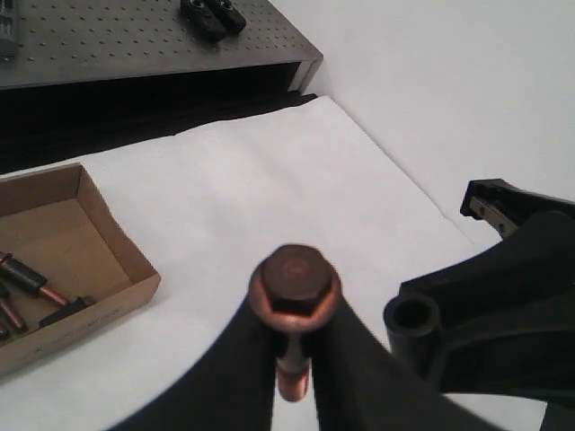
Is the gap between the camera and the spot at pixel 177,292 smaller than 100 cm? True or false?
True.
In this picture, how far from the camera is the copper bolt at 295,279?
8.6 cm.
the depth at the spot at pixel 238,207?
58.4 cm.
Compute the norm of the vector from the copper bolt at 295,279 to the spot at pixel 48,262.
40.7 cm.
